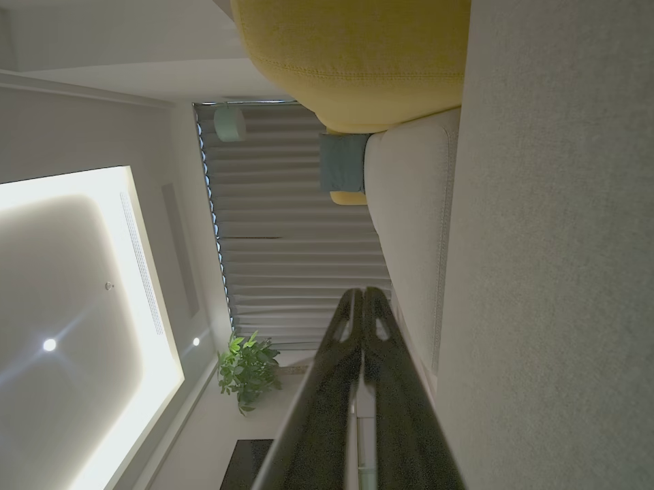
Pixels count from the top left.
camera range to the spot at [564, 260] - 17 centimeters.
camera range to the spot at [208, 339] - 430 centimeters.
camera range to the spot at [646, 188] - 12 centimeters.
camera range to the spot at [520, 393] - 21 centimeters.
